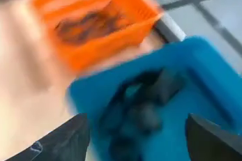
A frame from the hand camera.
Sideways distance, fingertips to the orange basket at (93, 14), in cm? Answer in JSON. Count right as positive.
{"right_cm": -5.3}

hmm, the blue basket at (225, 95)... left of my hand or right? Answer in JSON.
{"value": "right"}

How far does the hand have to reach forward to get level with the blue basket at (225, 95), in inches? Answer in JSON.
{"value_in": 6.3}

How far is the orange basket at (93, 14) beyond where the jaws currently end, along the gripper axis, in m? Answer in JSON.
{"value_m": 0.283}

